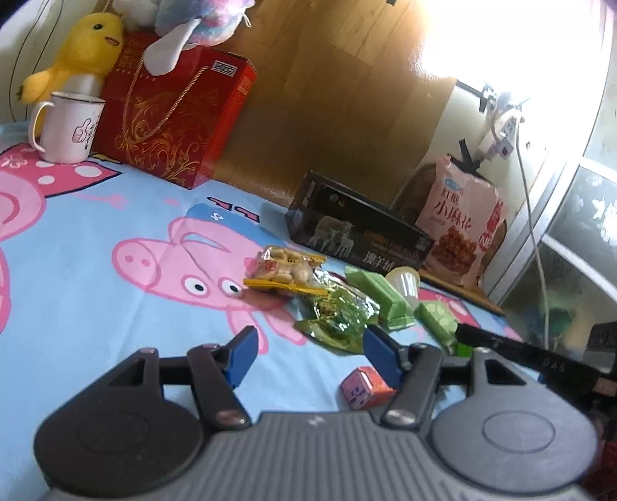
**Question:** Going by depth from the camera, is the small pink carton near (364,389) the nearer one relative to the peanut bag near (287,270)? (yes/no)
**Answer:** Yes

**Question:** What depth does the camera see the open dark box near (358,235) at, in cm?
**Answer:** 37.7 centimeters

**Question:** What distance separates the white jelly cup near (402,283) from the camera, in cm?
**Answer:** 32.6 centimeters

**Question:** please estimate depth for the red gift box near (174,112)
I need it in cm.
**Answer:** 31.3 centimeters

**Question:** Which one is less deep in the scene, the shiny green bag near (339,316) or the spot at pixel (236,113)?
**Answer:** The shiny green bag near (339,316)

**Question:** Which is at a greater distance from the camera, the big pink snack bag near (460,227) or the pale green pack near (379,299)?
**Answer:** The big pink snack bag

